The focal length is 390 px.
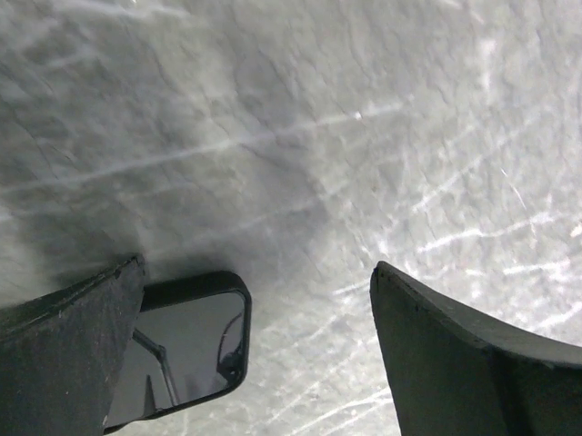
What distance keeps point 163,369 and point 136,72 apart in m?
0.124

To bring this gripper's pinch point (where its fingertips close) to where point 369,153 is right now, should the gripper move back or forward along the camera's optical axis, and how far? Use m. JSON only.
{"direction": "forward", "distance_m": 0.021}

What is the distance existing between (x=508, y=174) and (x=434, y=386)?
169mm

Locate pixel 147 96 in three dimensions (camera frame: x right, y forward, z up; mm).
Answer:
(-44, 118, 37)

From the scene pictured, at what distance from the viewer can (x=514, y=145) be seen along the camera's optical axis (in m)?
0.211

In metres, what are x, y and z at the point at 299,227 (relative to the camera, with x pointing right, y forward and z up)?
(0.004, 0.175, -0.004)

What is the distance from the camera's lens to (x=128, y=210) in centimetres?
13.5

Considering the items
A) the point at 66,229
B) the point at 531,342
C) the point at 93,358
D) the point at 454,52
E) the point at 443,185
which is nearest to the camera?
the point at 531,342

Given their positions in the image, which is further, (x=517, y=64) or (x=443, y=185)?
(x=443, y=185)

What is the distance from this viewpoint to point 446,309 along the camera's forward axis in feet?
0.319

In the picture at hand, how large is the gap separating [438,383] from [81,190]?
117 millimetres

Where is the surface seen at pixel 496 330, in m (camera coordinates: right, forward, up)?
(0.044, 0.086, -0.024)

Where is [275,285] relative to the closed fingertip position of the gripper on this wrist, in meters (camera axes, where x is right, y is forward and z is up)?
(0.006, 0.039, -0.014)

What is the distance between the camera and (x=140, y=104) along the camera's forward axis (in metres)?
0.118

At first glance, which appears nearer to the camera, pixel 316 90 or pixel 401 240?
pixel 316 90

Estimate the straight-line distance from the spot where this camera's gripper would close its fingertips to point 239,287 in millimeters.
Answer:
23

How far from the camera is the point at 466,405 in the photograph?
0.256 ft

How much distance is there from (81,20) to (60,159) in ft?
0.133

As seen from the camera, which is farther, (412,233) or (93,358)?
(412,233)

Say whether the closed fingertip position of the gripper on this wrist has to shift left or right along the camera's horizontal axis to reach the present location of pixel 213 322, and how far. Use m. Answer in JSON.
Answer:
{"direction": "left", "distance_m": 0.020}

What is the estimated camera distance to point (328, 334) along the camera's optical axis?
9.13 inches

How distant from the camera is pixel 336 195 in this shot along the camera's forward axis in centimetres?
17.4

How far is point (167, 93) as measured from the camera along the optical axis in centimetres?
12.0

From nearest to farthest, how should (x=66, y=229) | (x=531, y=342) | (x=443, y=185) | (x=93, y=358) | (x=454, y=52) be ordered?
(x=531, y=342) < (x=93, y=358) < (x=66, y=229) < (x=454, y=52) < (x=443, y=185)

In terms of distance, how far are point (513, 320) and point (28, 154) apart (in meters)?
0.372

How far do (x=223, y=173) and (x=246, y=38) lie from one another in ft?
0.153

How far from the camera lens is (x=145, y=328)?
0.154m
